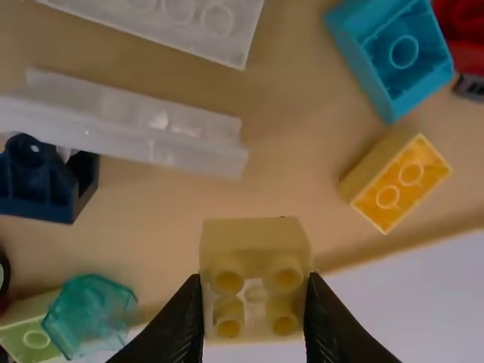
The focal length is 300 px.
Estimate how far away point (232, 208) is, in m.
0.168
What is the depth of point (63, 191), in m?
0.127
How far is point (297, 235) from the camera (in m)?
0.087
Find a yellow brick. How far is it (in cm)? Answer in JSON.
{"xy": [401, 182], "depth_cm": 15.3}
